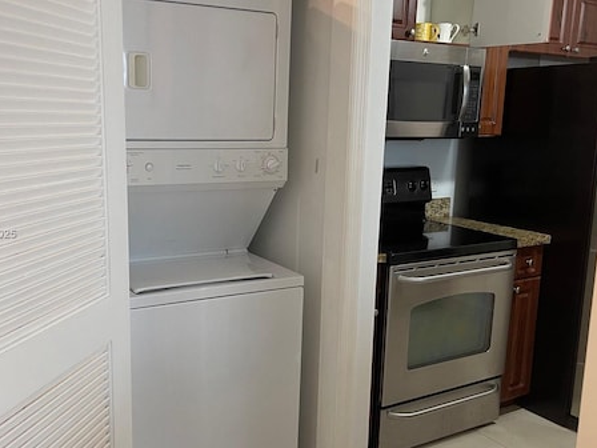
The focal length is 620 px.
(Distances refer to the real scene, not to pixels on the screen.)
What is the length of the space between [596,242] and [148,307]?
1.96 metres

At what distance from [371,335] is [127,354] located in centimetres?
93

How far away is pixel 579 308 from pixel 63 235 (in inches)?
92.7

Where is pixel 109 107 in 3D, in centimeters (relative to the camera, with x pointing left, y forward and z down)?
(41, 134, -25)

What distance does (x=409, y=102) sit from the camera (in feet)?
8.36

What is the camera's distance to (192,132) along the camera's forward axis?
1.94 metres

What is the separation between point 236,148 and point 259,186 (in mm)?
171

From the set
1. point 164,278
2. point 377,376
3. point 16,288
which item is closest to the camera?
point 16,288

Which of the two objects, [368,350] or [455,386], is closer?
[368,350]

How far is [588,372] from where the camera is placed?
3.56ft

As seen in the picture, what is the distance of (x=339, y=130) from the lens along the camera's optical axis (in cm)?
200

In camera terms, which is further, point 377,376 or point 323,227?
point 377,376

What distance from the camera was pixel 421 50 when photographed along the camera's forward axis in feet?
8.27

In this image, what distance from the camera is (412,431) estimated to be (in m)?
2.62

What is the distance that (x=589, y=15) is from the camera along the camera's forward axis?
330 cm

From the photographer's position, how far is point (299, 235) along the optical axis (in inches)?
88.3

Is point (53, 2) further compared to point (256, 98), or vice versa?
point (256, 98)

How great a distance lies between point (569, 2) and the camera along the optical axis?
126 inches

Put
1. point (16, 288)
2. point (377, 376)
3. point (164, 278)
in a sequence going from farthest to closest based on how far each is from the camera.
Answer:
point (377, 376)
point (164, 278)
point (16, 288)

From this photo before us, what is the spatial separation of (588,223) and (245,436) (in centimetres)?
172

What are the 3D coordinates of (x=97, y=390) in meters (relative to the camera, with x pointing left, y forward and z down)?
(0.45, 1.38, 0.37)

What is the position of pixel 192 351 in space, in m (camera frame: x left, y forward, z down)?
(0.33, 1.91, 0.39)

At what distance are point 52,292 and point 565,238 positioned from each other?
2346 millimetres
